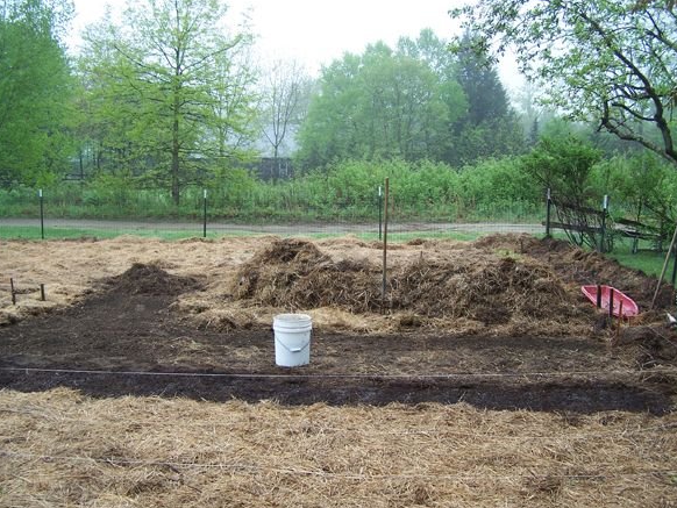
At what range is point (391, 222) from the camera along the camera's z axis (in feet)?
62.1

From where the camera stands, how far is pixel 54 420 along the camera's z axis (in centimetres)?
404

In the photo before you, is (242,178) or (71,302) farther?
(242,178)

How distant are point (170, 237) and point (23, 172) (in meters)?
5.78

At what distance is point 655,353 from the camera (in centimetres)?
555

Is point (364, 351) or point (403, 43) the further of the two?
point (403, 43)

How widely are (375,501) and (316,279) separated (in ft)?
15.3

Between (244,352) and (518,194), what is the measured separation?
13728mm

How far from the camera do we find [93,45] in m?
22.0

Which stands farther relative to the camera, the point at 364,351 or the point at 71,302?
the point at 71,302

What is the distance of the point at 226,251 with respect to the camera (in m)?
12.2

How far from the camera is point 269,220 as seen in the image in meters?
20.0

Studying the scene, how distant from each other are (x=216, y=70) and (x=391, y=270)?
14305 mm

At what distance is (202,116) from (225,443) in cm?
1762

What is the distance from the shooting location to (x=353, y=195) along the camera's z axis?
68.6ft

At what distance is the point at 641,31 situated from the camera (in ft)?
32.2

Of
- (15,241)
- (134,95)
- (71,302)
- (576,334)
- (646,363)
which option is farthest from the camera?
(134,95)

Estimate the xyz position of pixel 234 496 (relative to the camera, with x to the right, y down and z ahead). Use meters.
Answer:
(-0.54, 1.27, 3.08)

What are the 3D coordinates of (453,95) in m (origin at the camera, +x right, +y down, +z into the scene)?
(6.91, -9.54, 35.40)

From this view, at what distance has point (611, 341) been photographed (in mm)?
5935

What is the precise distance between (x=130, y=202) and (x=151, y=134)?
8.99ft

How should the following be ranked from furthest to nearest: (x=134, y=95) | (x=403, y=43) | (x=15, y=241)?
(x=403, y=43)
(x=134, y=95)
(x=15, y=241)

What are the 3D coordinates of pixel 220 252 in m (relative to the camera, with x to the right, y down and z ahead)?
(-2.42, -0.02, 12.06)
